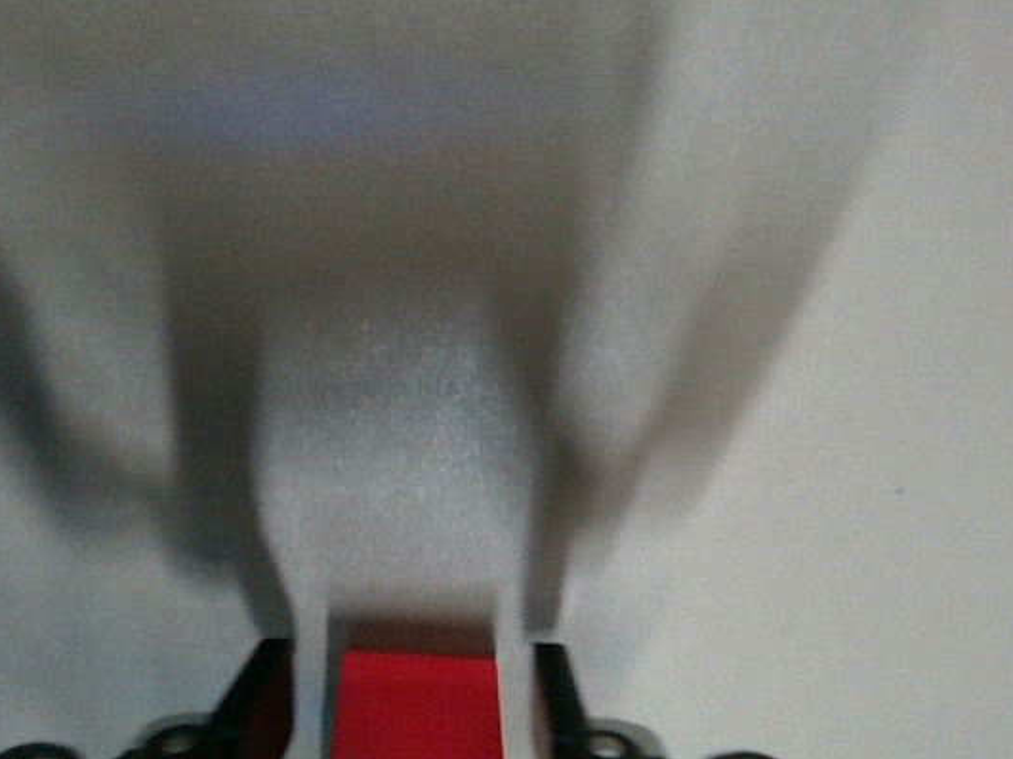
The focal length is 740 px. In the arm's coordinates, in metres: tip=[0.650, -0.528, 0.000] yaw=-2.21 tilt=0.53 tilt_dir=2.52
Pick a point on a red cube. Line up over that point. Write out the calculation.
Red cube: pixel (414, 750)
Going straight down, the gripper lands at: (412, 696)
Error right in the picture ≈ 0.002 m
Error up in the picture ≈ 0.023 m (measured in the arm's xy plane; from this camera angle, the point appears below the landing spot)
Picture right, in the arm's axes = (cos(yaw), sin(yaw)) = (cos(-2.21), sin(-2.21)) = (-0.597, -0.803)
Picture up, in the arm's axes = (-sin(yaw), cos(yaw)) = (0.803, -0.597)
Move = error right × picture right + error up × picture up = 0.002 × (-0.597, -0.803) + 0.023 × (0.803, -0.597) = (0.017, -0.015) m
Target = tip + move = (0.650, -0.528) + (0.017, -0.015) = (0.667, -0.543) m
Distance to move = √(0.017² + (-0.015)²) = 0.023 m
Already lined up (within 0.02 m)? 0.023 ≥ 0.02, so no
